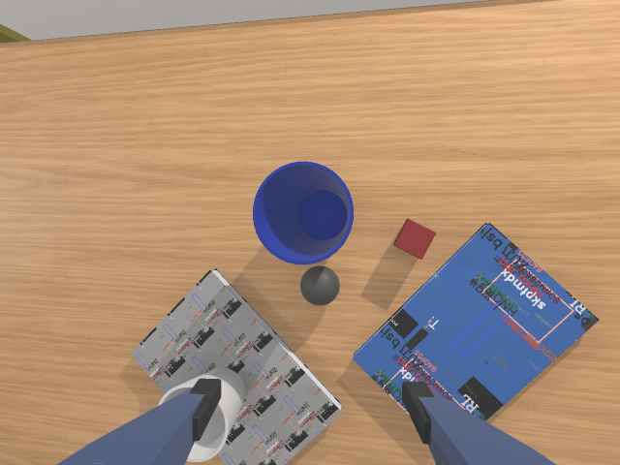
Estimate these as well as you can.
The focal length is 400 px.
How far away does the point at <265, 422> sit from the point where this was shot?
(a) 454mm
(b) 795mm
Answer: (a) 454mm
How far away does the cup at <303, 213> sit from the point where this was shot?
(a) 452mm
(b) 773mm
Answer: (a) 452mm
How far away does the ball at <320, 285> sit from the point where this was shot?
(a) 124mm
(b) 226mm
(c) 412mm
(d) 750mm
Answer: (c) 412mm
